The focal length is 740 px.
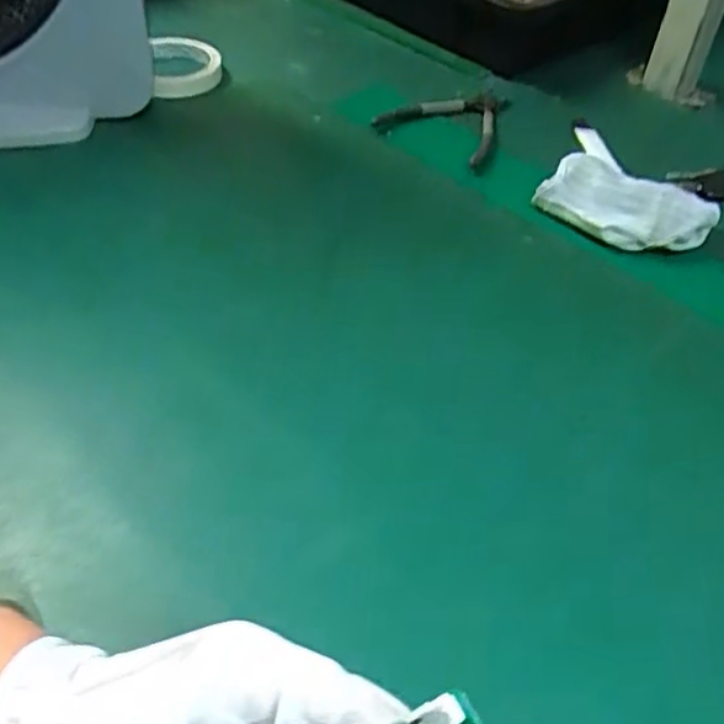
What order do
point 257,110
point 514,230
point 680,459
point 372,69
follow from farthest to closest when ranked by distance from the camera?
1. point 372,69
2. point 257,110
3. point 514,230
4. point 680,459

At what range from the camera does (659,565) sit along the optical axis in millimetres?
401

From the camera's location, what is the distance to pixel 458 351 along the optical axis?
0.507 metres

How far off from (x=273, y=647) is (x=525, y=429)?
0.271m

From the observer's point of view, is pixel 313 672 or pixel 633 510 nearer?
pixel 313 672

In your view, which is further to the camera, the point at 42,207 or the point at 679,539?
the point at 42,207

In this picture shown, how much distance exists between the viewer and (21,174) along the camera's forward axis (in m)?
0.603

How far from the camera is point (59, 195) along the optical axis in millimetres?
603

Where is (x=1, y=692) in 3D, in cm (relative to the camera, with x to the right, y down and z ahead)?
(-11.9, 11.0, 24.6)

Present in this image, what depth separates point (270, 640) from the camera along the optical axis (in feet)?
0.799

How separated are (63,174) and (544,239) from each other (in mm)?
393

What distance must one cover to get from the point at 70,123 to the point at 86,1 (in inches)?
4.41

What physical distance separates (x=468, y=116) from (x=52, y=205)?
1.261 ft

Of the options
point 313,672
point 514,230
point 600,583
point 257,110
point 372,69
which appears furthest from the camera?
point 372,69

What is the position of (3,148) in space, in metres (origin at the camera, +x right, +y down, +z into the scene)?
(-0.293, -0.174, 0.604)

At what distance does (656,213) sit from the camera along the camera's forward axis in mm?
559

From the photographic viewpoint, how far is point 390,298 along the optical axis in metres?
0.526

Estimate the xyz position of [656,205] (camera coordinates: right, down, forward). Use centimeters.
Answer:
(22.4, -11.9, 56.2)

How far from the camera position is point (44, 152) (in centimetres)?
61.6

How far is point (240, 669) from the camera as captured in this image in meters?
0.233

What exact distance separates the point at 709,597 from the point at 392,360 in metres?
0.233

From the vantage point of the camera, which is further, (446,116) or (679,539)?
(446,116)
